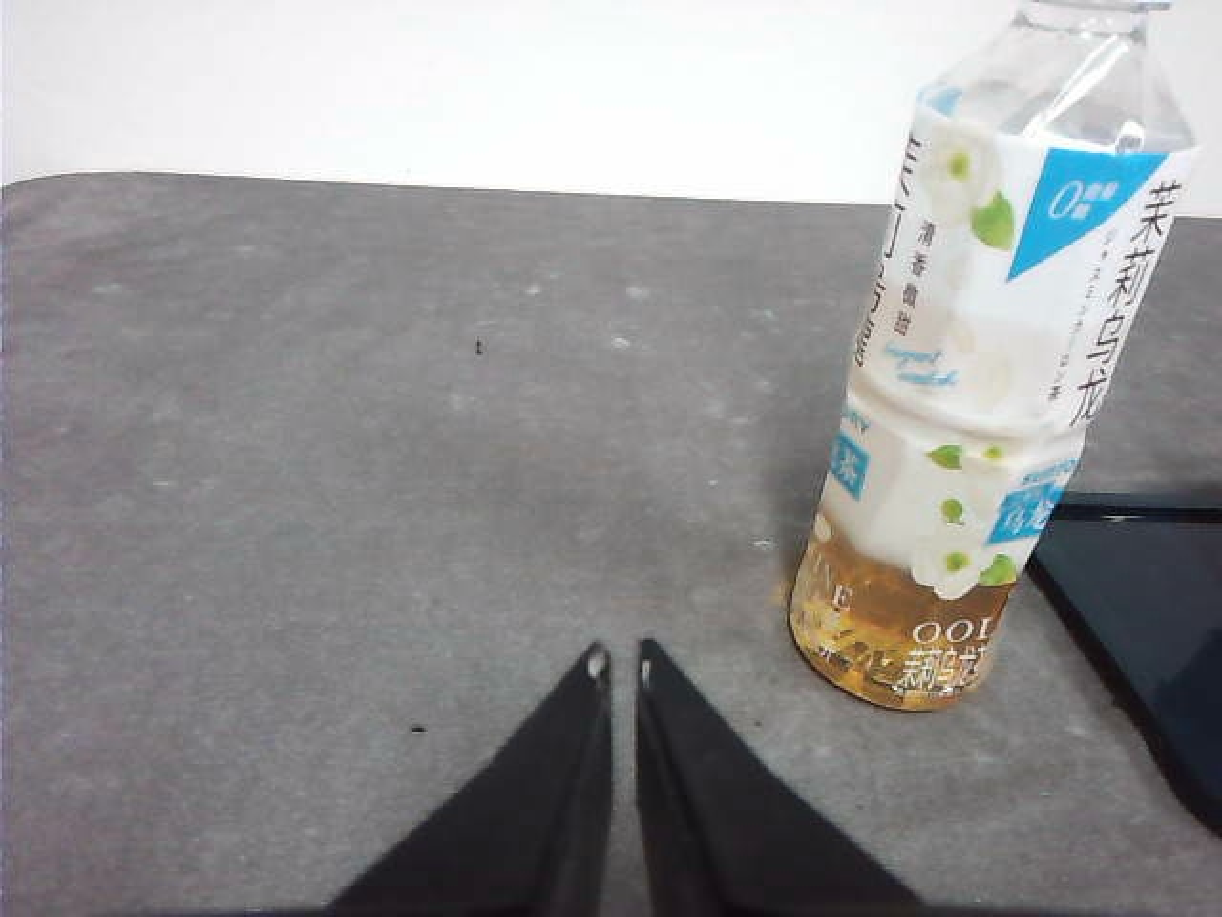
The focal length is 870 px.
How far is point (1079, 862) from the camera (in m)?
0.233
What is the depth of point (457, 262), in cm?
55.5
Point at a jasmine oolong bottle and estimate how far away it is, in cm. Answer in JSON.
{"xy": [1051, 151], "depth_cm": 16.9}
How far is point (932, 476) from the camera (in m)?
0.212
